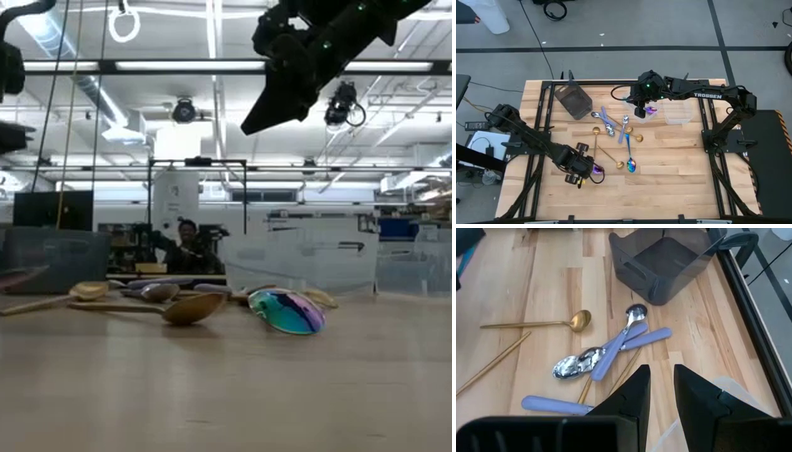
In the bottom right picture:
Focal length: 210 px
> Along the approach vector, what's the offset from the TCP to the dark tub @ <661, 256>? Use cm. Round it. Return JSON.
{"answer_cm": 39}
